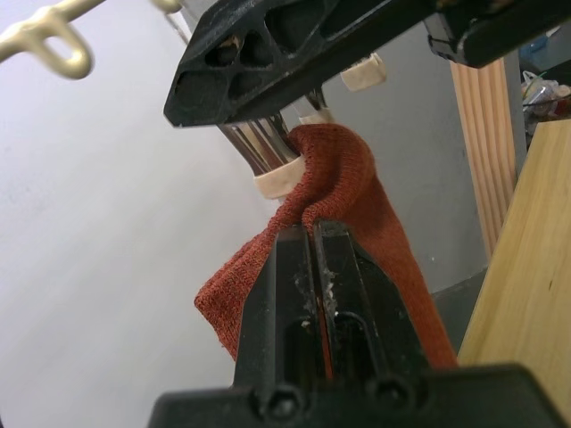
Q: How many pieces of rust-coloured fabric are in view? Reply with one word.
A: One
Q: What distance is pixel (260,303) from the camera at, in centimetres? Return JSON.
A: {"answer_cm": 7.2}
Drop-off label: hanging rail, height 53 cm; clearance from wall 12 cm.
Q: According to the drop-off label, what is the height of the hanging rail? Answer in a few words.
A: 53 cm
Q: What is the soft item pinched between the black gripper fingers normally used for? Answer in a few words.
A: Wiping or drying things
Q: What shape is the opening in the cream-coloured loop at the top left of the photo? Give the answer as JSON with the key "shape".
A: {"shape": "oval"}
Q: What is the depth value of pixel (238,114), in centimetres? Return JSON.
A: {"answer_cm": 8.0}
